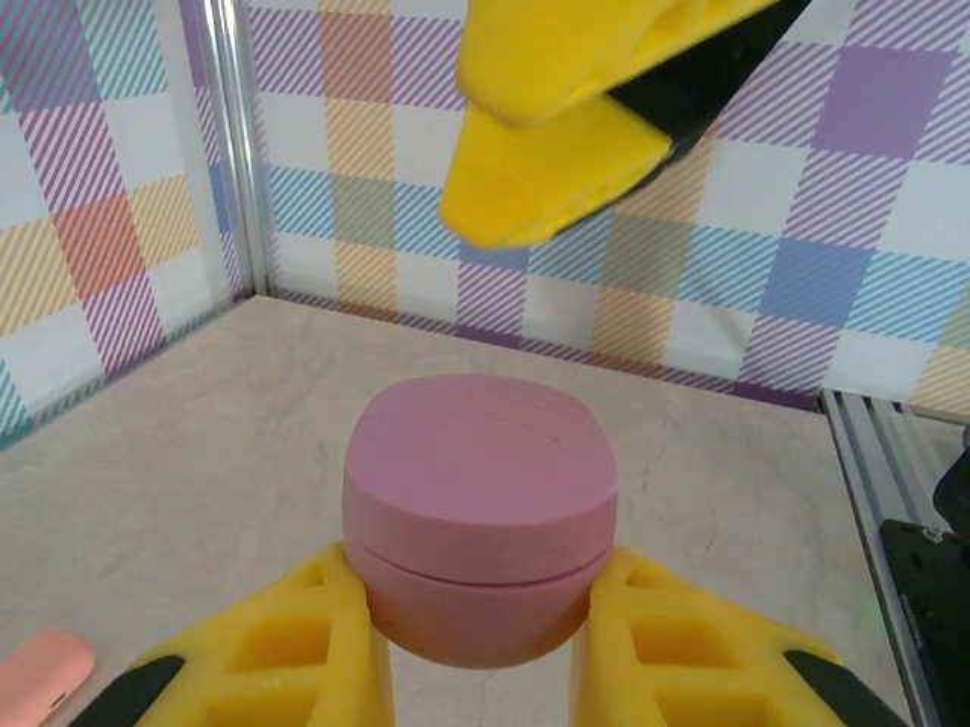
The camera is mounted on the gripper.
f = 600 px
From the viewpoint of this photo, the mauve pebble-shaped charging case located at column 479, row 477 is 7.5 centimetres away.
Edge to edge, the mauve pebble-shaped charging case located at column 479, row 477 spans 3.5 centimetres.
